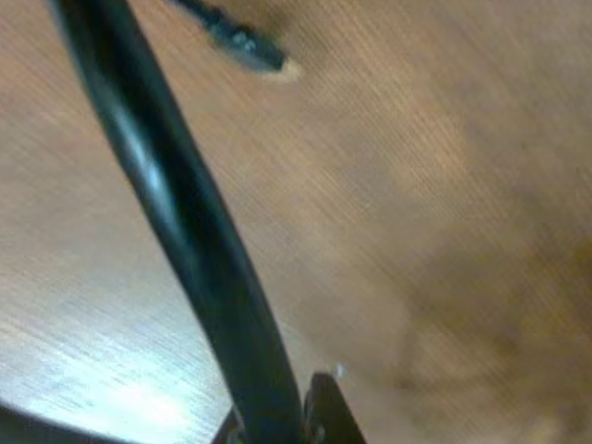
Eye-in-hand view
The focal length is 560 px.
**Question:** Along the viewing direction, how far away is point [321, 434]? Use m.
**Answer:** 0.073

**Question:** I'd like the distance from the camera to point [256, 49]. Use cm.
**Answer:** 18.4

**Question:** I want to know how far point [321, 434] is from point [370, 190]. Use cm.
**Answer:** 15.5

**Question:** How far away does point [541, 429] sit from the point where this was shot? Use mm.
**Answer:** 319

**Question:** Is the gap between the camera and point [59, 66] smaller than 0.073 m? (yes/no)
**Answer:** No.

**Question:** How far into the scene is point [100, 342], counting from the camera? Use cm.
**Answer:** 21.0

